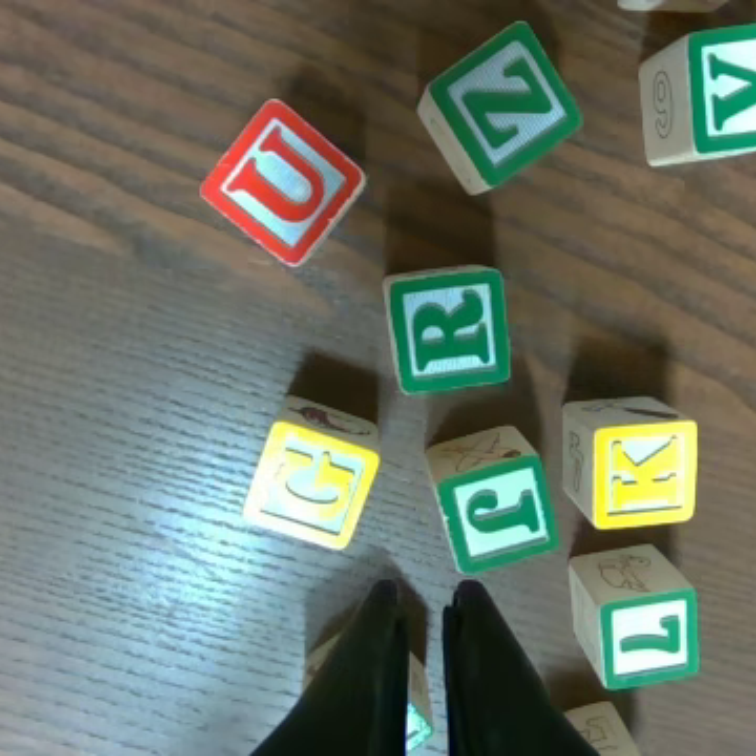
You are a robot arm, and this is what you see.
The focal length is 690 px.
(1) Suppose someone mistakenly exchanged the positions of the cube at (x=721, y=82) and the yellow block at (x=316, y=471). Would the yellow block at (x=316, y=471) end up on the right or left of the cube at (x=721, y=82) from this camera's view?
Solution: right
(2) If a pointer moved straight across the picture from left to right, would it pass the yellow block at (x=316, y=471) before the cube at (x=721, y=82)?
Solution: yes
